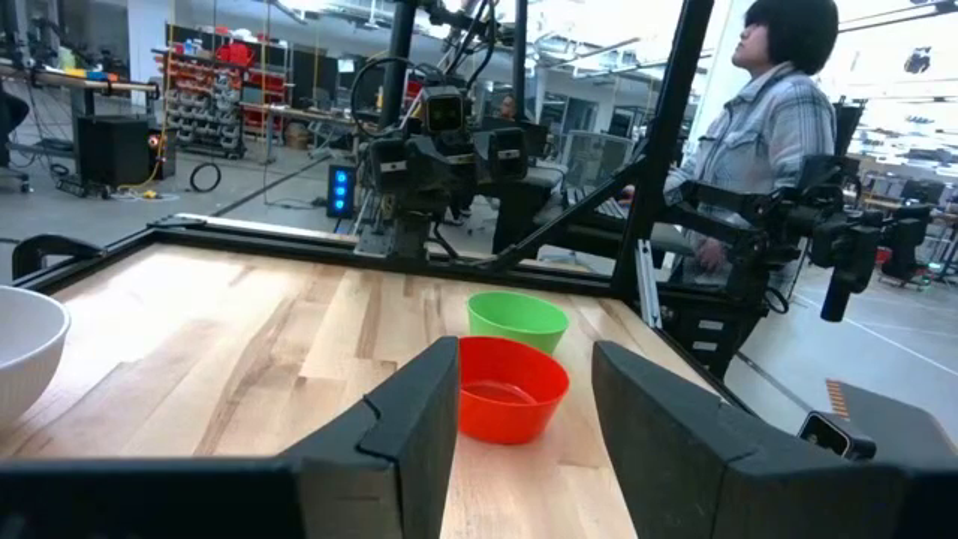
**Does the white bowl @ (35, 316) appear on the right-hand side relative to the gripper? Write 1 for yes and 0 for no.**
0

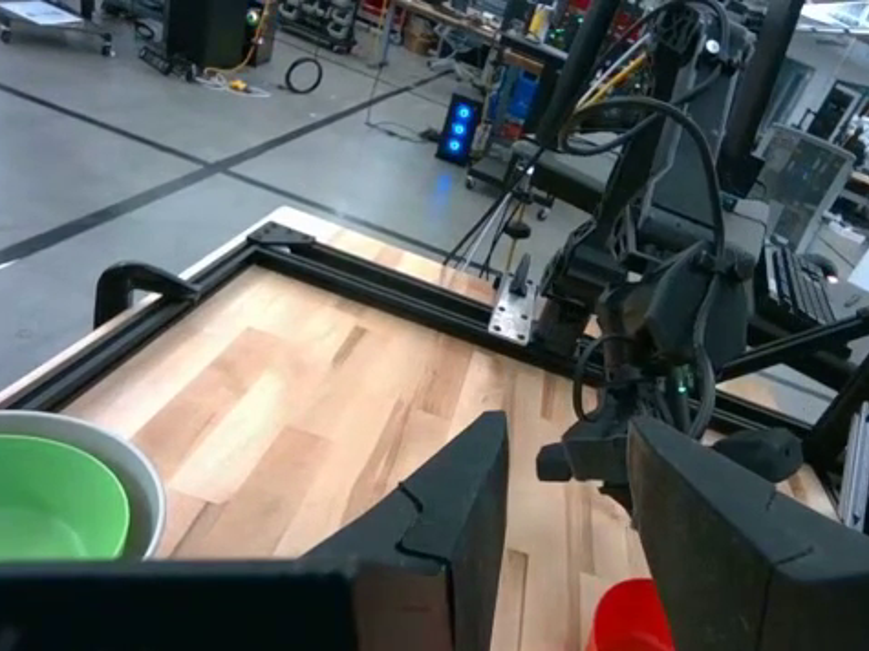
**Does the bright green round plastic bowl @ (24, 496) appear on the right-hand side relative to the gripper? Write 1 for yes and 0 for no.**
0

